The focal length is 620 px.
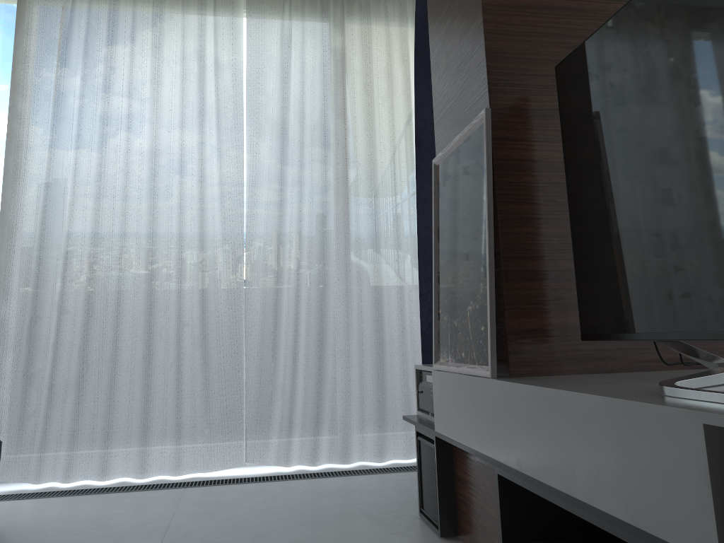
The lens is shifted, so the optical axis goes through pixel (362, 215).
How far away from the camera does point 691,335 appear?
1120 mm

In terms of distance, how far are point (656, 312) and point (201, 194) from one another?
2371mm

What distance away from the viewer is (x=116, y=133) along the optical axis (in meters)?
3.18

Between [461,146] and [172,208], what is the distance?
1815 mm

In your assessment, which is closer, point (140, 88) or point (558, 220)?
point (558, 220)

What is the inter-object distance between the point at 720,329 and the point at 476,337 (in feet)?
2.28

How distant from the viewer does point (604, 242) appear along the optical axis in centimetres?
140

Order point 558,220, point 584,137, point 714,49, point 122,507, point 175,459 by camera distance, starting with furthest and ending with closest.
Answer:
point 175,459, point 122,507, point 558,220, point 584,137, point 714,49

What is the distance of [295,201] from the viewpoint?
327 cm

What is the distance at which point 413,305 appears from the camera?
10.8 ft

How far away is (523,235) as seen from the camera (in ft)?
5.33

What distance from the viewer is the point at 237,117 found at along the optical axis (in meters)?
3.28

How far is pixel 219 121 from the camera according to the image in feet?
10.6

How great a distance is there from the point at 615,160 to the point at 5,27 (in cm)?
326

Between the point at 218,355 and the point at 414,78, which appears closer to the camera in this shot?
the point at 218,355

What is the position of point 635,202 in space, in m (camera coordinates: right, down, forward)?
(0.57, -0.03, 1.29)

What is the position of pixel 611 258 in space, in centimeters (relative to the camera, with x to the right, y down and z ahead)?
(55, 9, 137)

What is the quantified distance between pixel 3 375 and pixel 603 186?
2.75 metres

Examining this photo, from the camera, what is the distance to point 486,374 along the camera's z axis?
156 cm

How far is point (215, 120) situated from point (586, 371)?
231 centimetres

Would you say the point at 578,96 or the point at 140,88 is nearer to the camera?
the point at 578,96

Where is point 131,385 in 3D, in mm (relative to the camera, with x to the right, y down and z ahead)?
(-1097, 810, 2977)

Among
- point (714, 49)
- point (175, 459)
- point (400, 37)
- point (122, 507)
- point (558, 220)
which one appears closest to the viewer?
point (714, 49)
